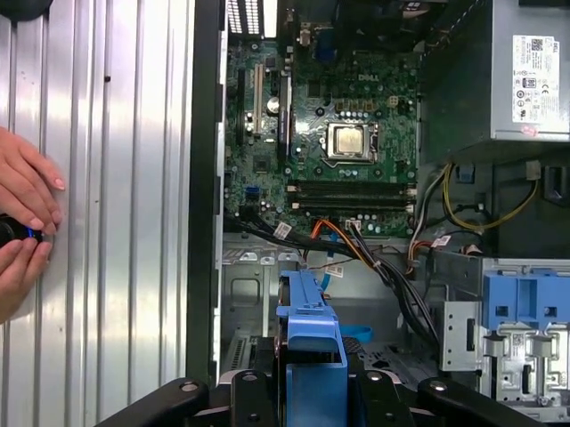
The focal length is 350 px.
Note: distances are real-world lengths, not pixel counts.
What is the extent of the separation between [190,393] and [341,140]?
1.260ft

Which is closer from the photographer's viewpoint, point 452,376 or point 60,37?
point 452,376

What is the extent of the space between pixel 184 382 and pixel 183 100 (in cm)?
41.8

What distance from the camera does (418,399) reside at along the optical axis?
114 mm

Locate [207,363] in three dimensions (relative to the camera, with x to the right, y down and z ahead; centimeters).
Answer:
(-6.2, 11.7, 28.4)

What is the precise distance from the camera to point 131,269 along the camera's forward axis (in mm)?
456

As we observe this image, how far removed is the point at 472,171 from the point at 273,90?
11.06 inches

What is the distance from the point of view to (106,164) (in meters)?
0.457

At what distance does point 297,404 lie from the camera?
0.408ft

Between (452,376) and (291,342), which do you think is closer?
(291,342)

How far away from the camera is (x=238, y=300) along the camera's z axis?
457 millimetres

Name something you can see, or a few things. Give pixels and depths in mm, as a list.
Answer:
- disk (312, 342): 129 mm

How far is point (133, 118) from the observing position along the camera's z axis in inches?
18.04

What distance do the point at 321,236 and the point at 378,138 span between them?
0.145m

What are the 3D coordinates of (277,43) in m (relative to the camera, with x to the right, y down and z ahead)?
(-0.008, -0.223, 0.444)

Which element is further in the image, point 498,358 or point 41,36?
point 41,36

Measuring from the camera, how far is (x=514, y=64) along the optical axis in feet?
1.020

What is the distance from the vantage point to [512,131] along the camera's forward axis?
12.22 inches
